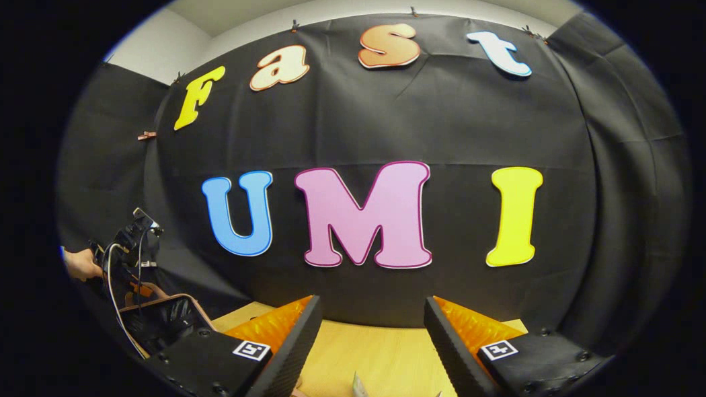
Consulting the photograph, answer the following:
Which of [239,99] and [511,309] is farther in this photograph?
[239,99]

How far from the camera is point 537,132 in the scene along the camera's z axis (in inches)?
16.12

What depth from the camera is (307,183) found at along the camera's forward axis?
23.23 inches

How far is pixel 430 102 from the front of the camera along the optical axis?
0.498m

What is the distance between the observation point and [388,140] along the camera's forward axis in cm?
52.9

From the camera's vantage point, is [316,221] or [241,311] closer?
[316,221]

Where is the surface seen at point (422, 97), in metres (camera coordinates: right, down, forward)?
(0.183, -0.316, 0.504)

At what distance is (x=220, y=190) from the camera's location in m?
0.667

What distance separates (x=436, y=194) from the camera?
0.498m

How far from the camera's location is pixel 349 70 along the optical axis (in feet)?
1.843

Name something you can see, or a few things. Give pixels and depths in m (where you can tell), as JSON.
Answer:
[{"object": "suitcase", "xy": [164, 321]}, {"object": "desk", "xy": [382, 365], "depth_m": 0.409}]

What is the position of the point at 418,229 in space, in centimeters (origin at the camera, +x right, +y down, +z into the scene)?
(16.4, 8.7, 51.4)

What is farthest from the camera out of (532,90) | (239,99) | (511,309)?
(239,99)

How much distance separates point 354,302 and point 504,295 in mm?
470

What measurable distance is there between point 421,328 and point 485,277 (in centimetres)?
29.3

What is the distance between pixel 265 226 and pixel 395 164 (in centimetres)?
44.7

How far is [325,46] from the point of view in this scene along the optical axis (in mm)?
585

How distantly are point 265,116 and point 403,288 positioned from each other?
0.742 meters
